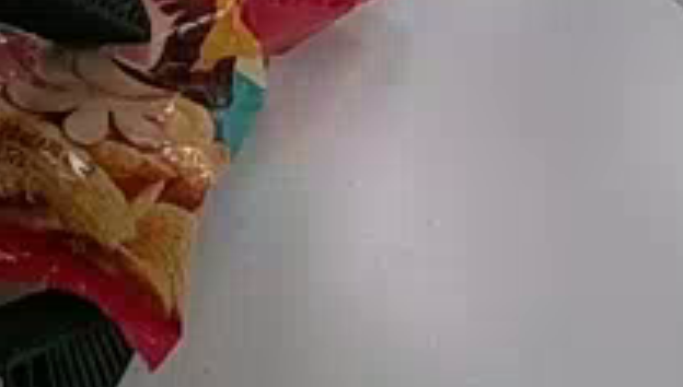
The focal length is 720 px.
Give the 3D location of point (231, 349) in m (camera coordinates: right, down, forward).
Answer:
(-0.030, 0.043, 0.200)

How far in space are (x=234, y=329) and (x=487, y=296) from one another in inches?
3.39

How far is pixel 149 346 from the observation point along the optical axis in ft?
0.565

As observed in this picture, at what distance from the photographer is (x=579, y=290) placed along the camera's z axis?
0.252 meters

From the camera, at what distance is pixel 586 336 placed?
23.8 centimetres

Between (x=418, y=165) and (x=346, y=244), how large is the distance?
2.20 inches

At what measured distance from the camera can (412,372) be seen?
0.210 metres

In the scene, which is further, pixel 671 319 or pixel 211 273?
pixel 671 319

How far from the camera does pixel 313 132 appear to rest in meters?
0.275

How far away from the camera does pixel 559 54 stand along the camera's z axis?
1.229 ft

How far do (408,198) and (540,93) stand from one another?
11.6cm

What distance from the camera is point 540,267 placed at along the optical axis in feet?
0.836

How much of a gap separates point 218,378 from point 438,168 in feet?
0.413

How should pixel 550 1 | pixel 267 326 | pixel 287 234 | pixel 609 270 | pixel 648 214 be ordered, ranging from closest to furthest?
pixel 267 326
pixel 287 234
pixel 609 270
pixel 648 214
pixel 550 1

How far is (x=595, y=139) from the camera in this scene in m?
0.325

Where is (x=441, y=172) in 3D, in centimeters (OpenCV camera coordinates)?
(4.0, -0.9, 27.9)

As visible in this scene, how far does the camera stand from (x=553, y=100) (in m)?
0.340

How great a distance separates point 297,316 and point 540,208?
0.117m

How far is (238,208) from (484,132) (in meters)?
0.121

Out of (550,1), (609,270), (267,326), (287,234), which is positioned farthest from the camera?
(550,1)

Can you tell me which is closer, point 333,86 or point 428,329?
point 428,329

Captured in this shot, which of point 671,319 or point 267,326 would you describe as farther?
point 671,319

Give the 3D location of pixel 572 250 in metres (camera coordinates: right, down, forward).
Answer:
(0.088, 0.022, 0.266)
